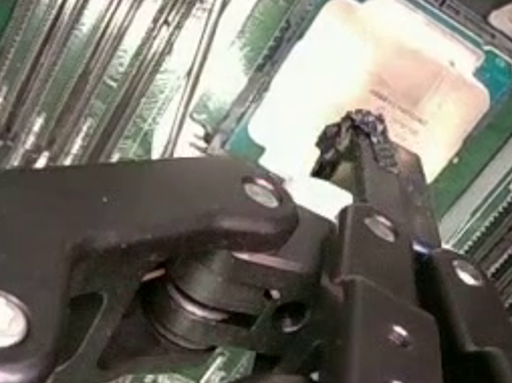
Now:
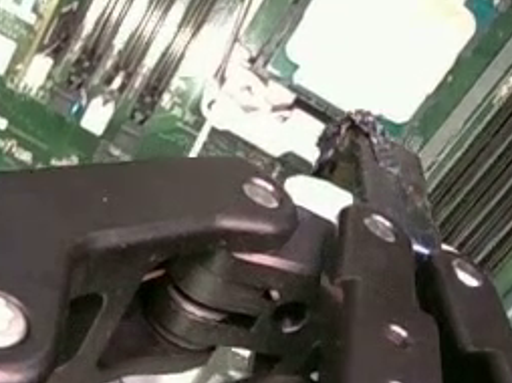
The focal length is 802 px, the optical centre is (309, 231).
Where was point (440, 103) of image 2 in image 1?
[443, 190]
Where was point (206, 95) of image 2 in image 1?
hidden
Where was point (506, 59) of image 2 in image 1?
out of view
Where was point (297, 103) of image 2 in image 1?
hidden
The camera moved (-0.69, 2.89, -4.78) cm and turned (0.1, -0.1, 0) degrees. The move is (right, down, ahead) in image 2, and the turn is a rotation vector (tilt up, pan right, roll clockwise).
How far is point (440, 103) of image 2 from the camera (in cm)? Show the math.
In image 1: (443, 190)
Lens distortion: small
Corrected for the turn = (443, 190) rotated by (-0.1, 0.1, 0) degrees = (444, 191)
Parallax in y = 191 − 103 = 88 px
Pixels from centre = 191 − 231 = -40 px
Depth = (focal length × move down − pixels from centre × move ahead) ÷ parallax = (802 × 2.89 − (-40) × (-4.78)) ÷ 88 = (2317.78 − 191.2) ÷ 88 = 2126.58 ÷ 88 = 24.2 cm
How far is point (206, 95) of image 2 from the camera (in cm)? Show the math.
In image 1: hidden, so can't triangulate
Estimated depth ≈ 24.4 cm
